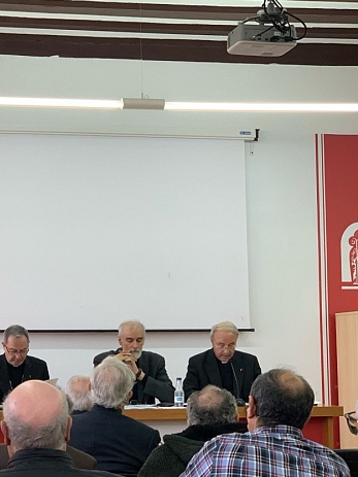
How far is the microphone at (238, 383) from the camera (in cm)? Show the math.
Opposite edges: (237, 359), (239, 405)
Actual size parallel to the image plane ~ 36.2 cm
Apparent size = sqrt((239 - 237)**2 + (405 - 359)**2) = 46 px
Focal length ~ 850 px
Depth = focal length * actual size / apparent size = 850 * 36.2 / 46 = 668.9 cm
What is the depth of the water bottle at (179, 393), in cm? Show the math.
Opposite edges: (179, 377), (179, 406)
Actual size parallel to the image plane ~ 22.2 cm
Apparent size = 406 - 377 = 29 px
Depth = focal length * actual size / apparent size = 850 * 22.2 / 29 = 650.7 cm
